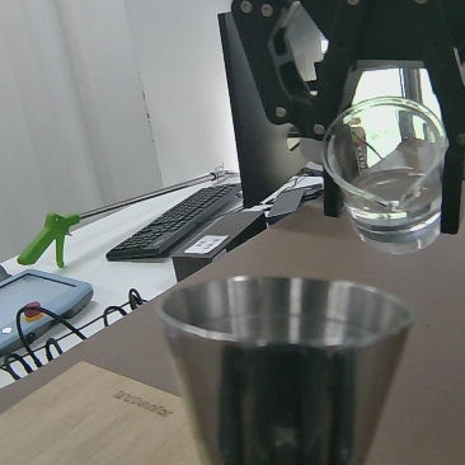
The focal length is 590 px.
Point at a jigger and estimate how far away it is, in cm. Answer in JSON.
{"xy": [283, 362], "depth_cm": 8.9}
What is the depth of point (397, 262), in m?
0.763
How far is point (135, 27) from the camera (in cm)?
236.8
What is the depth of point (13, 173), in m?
2.706
